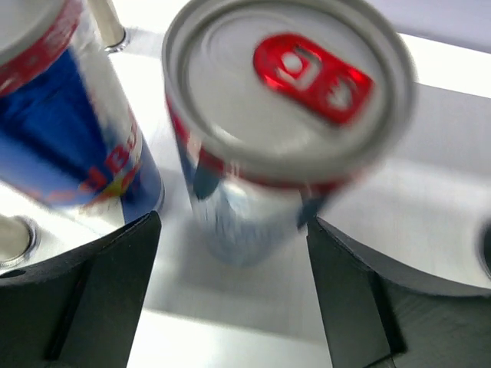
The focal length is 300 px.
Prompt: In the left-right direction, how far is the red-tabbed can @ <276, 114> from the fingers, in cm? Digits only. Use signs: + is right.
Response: 1.3

